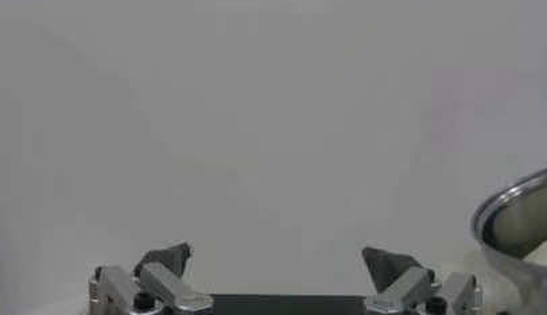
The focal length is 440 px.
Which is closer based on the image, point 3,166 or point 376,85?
point 376,85

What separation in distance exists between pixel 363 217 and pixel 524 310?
33.1 centimetres

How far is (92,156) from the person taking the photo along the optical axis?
70.3 centimetres

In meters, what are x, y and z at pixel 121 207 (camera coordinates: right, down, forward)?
(-0.244, 0.081, 0.706)

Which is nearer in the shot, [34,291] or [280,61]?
[280,61]

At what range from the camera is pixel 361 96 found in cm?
62.9

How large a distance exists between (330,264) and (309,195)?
4.27 inches

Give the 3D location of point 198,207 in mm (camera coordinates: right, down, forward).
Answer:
(-116, 78, 687)

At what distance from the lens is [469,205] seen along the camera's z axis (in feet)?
2.060

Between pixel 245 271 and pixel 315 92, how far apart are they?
29.3cm

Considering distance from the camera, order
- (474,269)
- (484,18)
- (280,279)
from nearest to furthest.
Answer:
(474,269) → (484,18) → (280,279)

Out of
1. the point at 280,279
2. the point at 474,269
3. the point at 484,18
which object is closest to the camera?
the point at 474,269

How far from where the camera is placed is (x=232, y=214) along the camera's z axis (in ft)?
2.234

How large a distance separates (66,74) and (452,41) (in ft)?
1.901

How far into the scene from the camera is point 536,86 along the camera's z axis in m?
0.590

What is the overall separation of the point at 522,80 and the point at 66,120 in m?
0.674

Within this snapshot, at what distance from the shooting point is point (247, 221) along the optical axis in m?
0.679

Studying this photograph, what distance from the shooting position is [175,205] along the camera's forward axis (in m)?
0.692

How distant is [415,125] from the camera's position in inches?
24.53

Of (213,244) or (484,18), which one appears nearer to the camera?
(484,18)

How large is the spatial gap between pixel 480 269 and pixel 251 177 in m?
0.366

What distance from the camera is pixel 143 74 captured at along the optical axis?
674 mm

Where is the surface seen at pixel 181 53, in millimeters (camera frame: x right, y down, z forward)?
(-139, -157, 661)
